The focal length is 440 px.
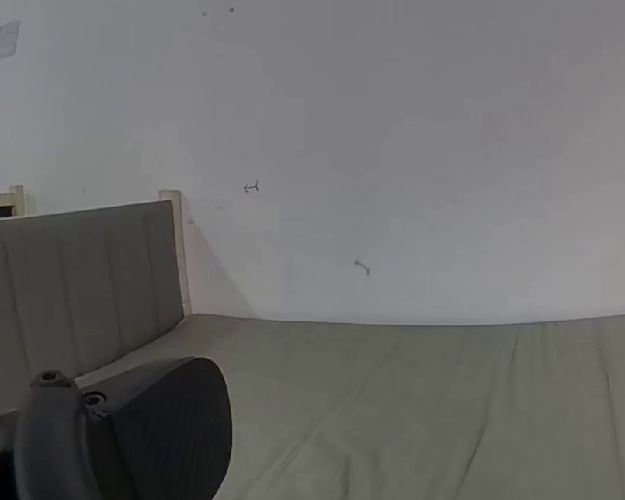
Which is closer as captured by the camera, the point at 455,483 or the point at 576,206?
the point at 455,483

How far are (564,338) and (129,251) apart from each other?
3.756ft

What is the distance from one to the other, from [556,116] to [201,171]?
1.072 m

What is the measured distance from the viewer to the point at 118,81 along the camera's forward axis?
4.717 ft

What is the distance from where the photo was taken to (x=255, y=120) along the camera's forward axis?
1289mm

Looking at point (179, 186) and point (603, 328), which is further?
point (179, 186)

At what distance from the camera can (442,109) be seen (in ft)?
3.641

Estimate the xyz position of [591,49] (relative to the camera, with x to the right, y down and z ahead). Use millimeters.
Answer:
(742, -543, 938)

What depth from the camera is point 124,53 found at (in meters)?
1.415

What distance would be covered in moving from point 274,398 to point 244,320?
0.510 m

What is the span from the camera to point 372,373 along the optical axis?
3.151 feet

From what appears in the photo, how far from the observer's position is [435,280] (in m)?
1.205

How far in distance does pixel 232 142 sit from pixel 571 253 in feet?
3.417

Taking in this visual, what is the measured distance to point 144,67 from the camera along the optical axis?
1394 millimetres

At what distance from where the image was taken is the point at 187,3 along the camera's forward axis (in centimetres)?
130.7

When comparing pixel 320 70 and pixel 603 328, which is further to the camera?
pixel 320 70

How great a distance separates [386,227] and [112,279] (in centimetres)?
74.9

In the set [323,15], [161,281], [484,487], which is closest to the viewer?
[484,487]

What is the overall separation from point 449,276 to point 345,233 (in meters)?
0.315

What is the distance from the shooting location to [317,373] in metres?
0.984

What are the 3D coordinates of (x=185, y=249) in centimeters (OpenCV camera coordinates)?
(-41.6, 1.2, 143.9)

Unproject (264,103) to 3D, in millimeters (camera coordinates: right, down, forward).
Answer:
(-157, -417, 1271)

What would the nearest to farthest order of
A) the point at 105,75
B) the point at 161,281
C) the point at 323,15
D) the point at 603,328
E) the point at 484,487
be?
the point at 484,487 < the point at 603,328 < the point at 323,15 < the point at 161,281 < the point at 105,75
